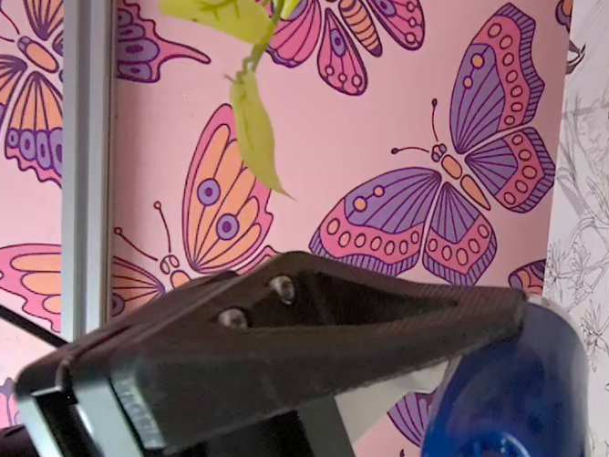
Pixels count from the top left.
Which has the larger distance to the camera, the spot at 92,179 or the spot at 147,449? Reply in plain English.

Depth comparison of the spot at 92,179 and the spot at 147,449: the farther is the spot at 92,179.

Which has the larger distance to the camera, the spot at 74,304 or the spot at 230,360? Reply in plain English.

Depth comparison of the spot at 74,304 and the spot at 230,360: the farther is the spot at 74,304.

Which has the larger distance to the camera, the spot at 87,436 or the spot at 24,76? Reply in plain English.

Depth comparison of the spot at 87,436 and the spot at 24,76: the farther is the spot at 24,76.

Please compute the straight-line distance between the spot at 147,449 and the spot at 74,304. Use cm. Reply in plain English.

In the real scene, the spot at 147,449 and the spot at 74,304 are separated by 49 centimetres, point to point.

What is the distance between the spot at 87,436 and the spot at 24,76, measured point to point? Use cm. Reply in plain English.

The distance separating the spot at 87,436 and the spot at 24,76 is roughly 53 centimetres.

Measure the straight-line distance from the spot at 92,179 to the spot at 5,342. Use cm. Reply in plain English.

Measured in 3D, the distance from the spot at 92,179 to the spot at 5,342 is 17 centimetres.

